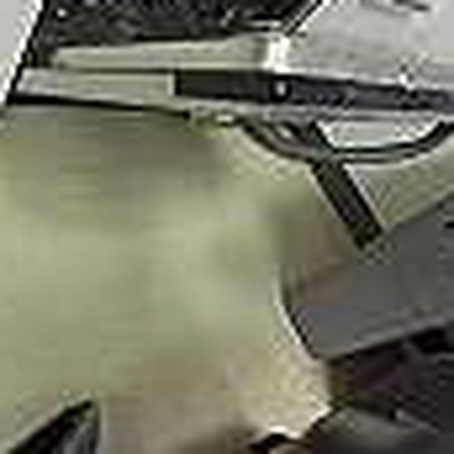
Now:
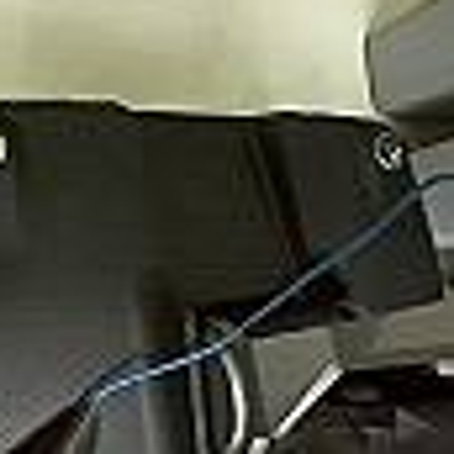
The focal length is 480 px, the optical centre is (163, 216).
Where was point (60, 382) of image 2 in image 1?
out of view
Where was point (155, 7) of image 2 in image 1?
[90, 263]
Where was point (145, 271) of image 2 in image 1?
out of view
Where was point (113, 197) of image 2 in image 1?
out of view
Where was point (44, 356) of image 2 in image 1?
out of view
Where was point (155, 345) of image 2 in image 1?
out of view
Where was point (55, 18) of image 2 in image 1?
[12, 301]
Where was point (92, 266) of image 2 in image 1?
out of view
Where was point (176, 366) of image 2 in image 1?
out of view
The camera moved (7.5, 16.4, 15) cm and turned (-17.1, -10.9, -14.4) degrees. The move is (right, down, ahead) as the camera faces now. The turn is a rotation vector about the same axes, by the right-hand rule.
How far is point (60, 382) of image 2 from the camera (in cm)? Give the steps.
Match in image 1: out of view, so can't triangulate
Depth ≈ 42.3 cm
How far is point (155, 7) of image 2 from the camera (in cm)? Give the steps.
Match in image 1: (90, 263)
Lens distortion: small
Without the rotation = (90, 263) rotated by (17.1, 10.9, 14.4) degrees = (190, 111)
Parallax in y = 111 − 7 = 104 px
Pixels from centre = 111 − 216 = -105 px
Depth = (focal length × move down − pixels from centre × move ahead) / parallax = (480 × 16.4 − (-105) × 15) / 104 = (7872 − (-1575)) / 104 = 9447 / 104 = 90.8 cm
